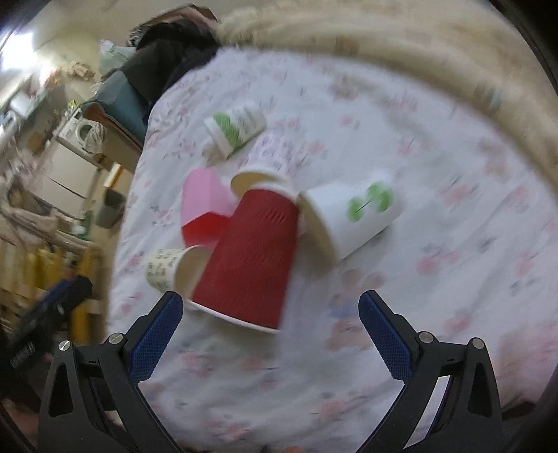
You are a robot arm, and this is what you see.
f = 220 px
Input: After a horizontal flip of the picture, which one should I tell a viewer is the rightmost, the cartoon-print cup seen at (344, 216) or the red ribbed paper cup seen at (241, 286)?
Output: the red ribbed paper cup
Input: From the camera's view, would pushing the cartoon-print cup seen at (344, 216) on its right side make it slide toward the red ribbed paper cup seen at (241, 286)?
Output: yes
